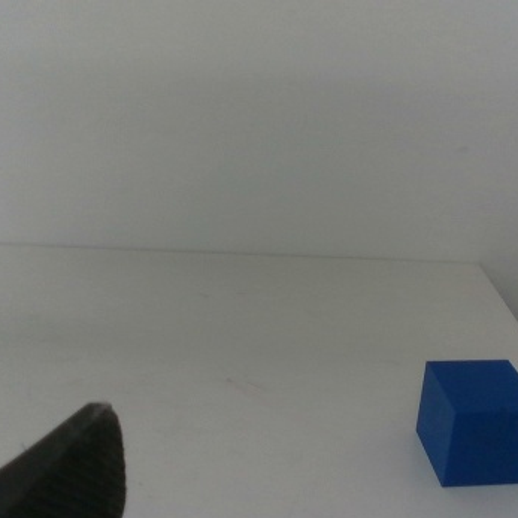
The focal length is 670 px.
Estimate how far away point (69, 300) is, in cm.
55.9
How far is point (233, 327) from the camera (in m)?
0.533
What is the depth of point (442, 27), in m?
0.587
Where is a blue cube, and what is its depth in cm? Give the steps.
Pixel: (479, 409)
Endpoints: (479, 360), (479, 484)
Span in pixels = 484 - 360 = 124 px
Actual span ~ 6.9 cm
Depth = focal length * actual span / span in pixels = 670 * 6.9 / 124 = 37.3 cm
